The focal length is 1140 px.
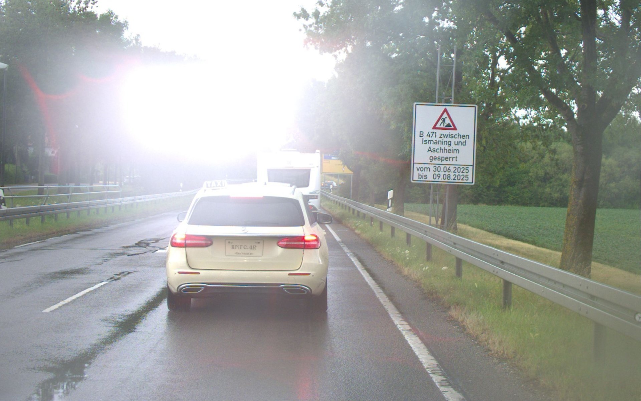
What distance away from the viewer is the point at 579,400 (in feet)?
25.3

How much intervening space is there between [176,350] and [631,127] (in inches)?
794

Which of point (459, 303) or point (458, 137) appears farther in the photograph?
point (458, 137)

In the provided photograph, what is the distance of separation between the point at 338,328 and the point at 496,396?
383cm

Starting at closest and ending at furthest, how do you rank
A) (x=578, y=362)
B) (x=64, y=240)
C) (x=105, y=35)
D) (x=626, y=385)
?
(x=626, y=385), (x=578, y=362), (x=64, y=240), (x=105, y=35)

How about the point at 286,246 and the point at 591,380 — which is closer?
the point at 591,380

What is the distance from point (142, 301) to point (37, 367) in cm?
520

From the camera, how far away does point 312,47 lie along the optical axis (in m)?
41.7

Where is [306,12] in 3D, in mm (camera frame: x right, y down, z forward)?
(-461, -6900, 43159)

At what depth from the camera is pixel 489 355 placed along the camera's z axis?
398 inches

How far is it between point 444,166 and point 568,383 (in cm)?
2797

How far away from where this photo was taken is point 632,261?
41.5m

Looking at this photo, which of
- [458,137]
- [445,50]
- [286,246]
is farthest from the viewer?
[445,50]

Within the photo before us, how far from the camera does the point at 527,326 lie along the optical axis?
36.5 ft

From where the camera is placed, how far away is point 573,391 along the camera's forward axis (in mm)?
8013

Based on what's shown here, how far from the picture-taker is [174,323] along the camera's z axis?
12157 mm

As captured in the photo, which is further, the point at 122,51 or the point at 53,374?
the point at 122,51

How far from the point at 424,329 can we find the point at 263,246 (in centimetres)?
191

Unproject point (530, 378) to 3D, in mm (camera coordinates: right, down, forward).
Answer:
(1627, 1388, 8773)

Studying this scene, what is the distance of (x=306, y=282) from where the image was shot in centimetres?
1211

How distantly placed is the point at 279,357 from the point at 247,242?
2.33 meters

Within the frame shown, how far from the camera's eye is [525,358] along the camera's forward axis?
31.7ft

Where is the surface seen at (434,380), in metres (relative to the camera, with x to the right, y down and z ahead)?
(0.89, 1.40, 8.73)
